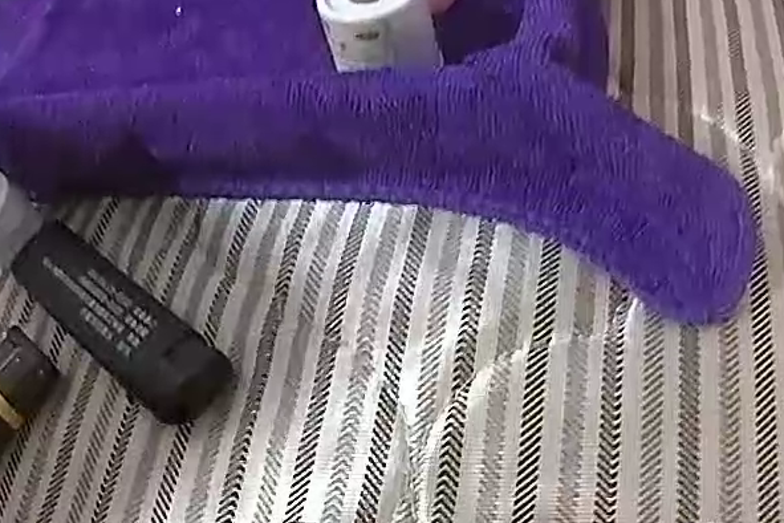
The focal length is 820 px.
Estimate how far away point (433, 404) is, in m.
0.172
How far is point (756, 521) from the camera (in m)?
0.150
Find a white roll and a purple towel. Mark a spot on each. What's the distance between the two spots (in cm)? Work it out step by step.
White roll: at (377, 11), depth ≈ 19.2 cm
Purple towel: at (163, 59), depth ≈ 24.4 cm
Difference in the image plane ≈ 8.2 cm
Depth difference = 24.4 − 19.2 = 5.2 cm
Distance = √(difference in the image plane² + depth difference²) = √(8.2² + 5.2²) = 9.7 cm
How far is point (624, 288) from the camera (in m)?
0.180
